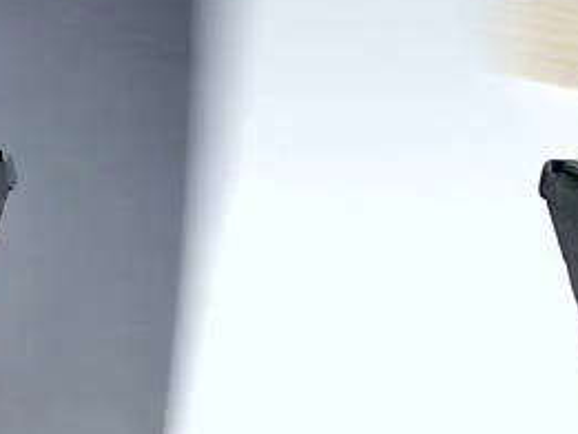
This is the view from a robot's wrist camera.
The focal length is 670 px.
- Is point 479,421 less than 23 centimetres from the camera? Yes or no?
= No
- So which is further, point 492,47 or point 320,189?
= point 320,189
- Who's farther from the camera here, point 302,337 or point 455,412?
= point 302,337
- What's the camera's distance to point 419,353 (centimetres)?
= 33.2
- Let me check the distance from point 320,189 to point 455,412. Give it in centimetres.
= 13.6
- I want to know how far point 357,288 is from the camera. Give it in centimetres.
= 36.0
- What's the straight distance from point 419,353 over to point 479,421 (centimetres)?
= 4.0
